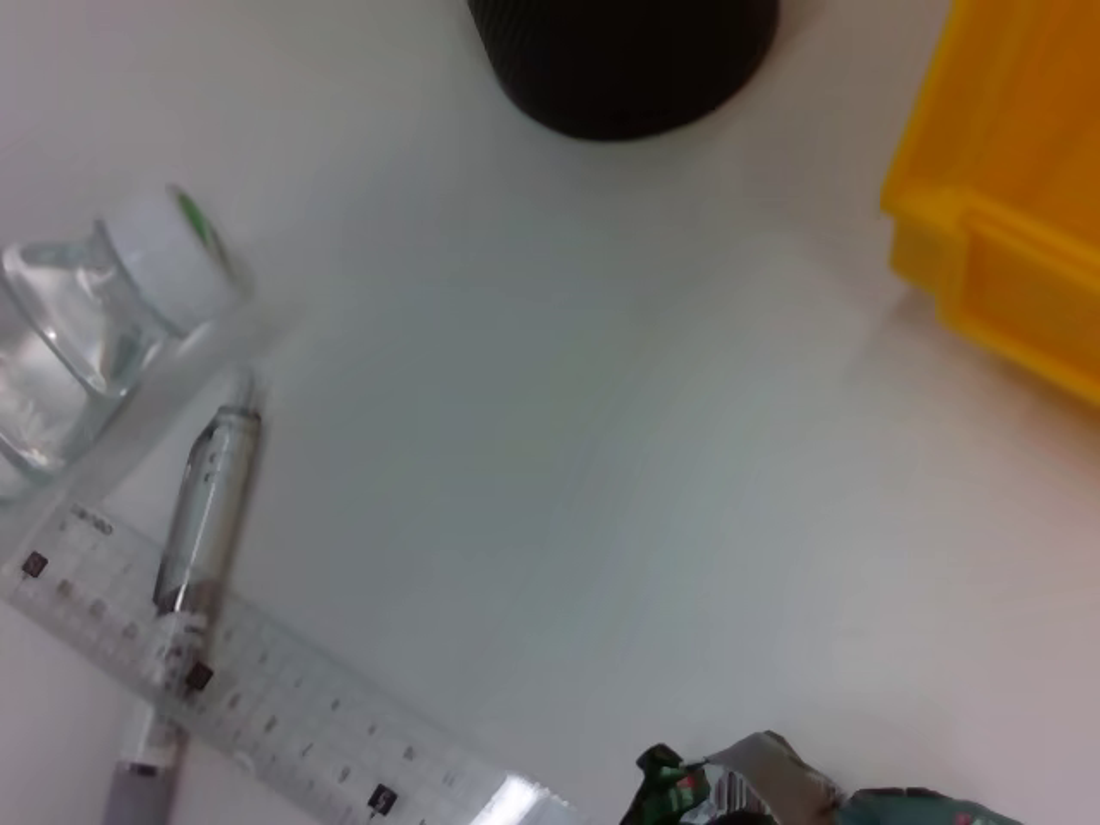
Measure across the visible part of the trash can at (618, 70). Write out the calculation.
Real size: about 6.7 cm
Endpoints: (494, 70), (755, 70)
Size in the image = 755 - 494 = 261 px
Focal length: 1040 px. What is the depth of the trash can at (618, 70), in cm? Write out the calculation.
Depth = focal length * real size / size in the image = 1040 * 6.7 / 261 = 26.7 cm
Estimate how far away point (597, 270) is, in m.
0.26
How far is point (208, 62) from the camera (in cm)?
30.6
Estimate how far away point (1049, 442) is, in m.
0.22
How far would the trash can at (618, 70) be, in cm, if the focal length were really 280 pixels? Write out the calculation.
Depth = focal length * real size / size in the image = 280 * 6.7 / 261 = 7.2 cm
